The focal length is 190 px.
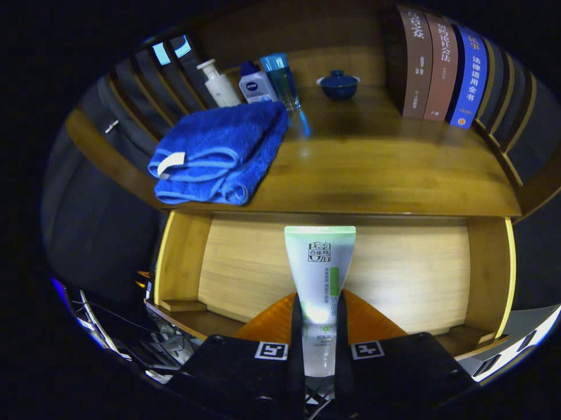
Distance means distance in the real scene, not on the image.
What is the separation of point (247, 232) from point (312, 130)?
22.5 cm

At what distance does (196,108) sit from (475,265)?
60.8cm

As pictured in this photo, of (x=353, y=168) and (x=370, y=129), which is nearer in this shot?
(x=353, y=168)

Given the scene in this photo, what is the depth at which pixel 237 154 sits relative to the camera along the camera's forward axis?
0.190 meters

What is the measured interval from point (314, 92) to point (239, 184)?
11.49 inches

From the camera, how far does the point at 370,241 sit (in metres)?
0.262

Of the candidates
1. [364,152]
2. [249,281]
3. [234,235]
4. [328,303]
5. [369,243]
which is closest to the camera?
[328,303]

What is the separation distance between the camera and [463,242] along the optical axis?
19.9 centimetres

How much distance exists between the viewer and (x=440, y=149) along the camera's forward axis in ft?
0.569

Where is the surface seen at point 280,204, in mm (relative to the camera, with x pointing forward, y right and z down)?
(211, 0, -7)

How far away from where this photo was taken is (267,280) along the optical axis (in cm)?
29.4

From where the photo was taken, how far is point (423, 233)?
235 millimetres

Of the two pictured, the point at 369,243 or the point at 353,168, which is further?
the point at 369,243

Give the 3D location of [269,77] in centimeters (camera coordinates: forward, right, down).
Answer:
(23.7, -3.5, -24.2)

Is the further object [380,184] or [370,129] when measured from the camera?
[370,129]

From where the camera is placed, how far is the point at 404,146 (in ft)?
0.639

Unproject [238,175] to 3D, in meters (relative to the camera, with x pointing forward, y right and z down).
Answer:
(0.208, -0.048, -0.043)

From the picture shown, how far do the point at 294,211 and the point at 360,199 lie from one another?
0.071 meters

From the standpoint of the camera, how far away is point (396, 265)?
233 millimetres

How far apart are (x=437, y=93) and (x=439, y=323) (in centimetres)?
40.3

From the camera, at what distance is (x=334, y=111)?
0.268m

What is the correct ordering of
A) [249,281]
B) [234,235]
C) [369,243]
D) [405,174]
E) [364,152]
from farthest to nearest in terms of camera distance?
[234,235]
[249,281]
[369,243]
[364,152]
[405,174]

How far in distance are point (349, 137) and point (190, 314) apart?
0.412 metres
